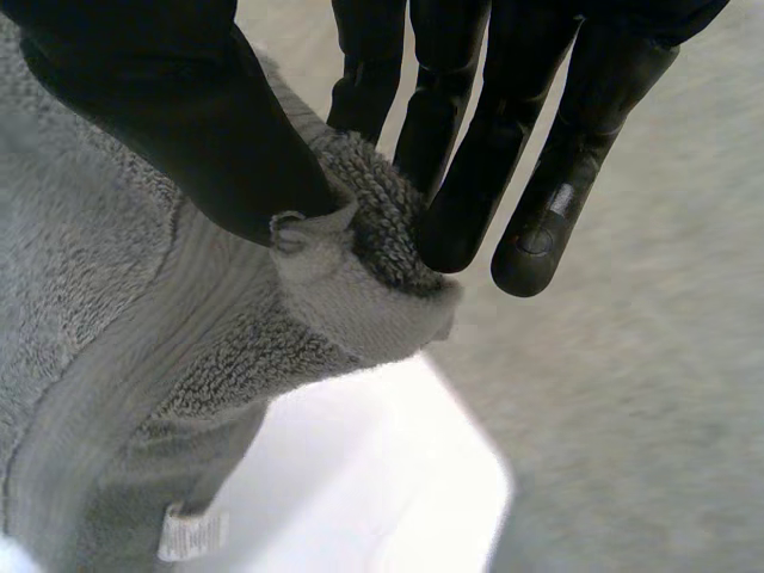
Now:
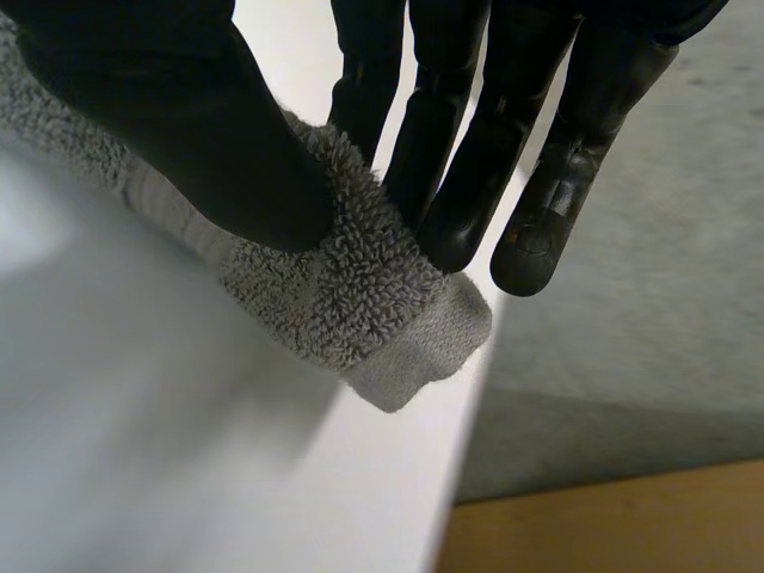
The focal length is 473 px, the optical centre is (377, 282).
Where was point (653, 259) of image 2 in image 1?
[633, 557]
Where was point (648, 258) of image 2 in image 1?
[628, 555]
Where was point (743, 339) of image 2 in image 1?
out of view
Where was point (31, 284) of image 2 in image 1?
out of view
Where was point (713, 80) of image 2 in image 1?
[647, 415]
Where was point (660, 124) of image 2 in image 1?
[613, 442]
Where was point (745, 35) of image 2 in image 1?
[662, 387]
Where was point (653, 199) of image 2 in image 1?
[621, 502]
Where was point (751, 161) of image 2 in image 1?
[696, 481]
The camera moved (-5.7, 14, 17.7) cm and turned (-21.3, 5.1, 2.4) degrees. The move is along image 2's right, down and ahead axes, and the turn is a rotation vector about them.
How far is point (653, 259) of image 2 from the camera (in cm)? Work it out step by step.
Match in image 1: (633, 557)
Lens distortion: small
Without the rotation = (633, 557) rotated by (21.3, -5.1, -2.4) degrees = (560, 342)
Parallax in x = 560 - 653 = -93 px
Pixels from centre = 560 - 377 = 183 px
Depth = (focal length × move right - pixels from centre × move ahead) / parallax = (473 × (-5.7) - 183 × 17.7) / (-93) = (-2696.1 - 3239.1) / (-93) = -5935.2 / (-93) = 63.8 cm
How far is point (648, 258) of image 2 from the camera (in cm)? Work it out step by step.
Match in image 1: (628, 555)
Lens distortion: small
Without the rotation = (628, 555) rotated by (21.3, -5.1, -2.4) degrees = (556, 341)
Parallax in x = 556 - 648 = -92 px
Pixels from centre = 556 - 377 = 179 px
Depth = (focal length × move right - pixels from centre × move ahead) / parallax = (473 × (-5.7) - 179 × 17.7) / (-92) = (-2696.1 - 3168.3) / (-92) = -5864.4 / (-92) = 63.7 cm
